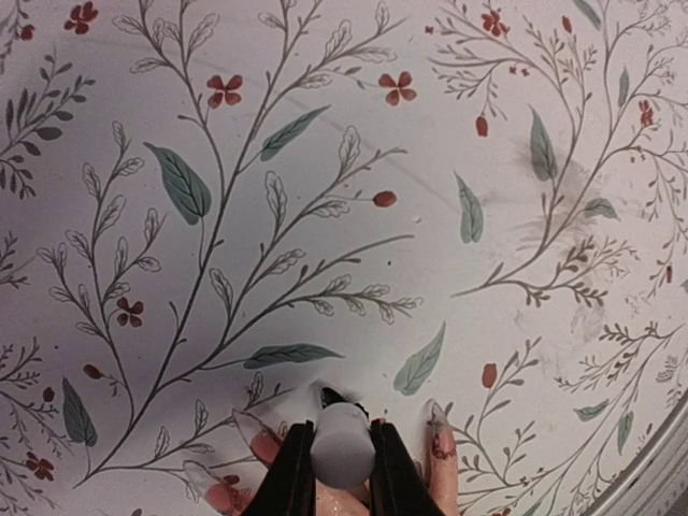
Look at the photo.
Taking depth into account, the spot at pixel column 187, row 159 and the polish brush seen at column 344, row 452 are 10.3 cm apart.
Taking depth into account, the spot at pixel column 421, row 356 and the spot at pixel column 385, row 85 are 10.2 cm apart.
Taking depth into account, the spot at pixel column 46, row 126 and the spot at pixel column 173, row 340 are 10.0 cm apart.
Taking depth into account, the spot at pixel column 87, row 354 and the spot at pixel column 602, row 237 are 22.7 cm apart.
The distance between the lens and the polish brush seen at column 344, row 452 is 7.5 cm.
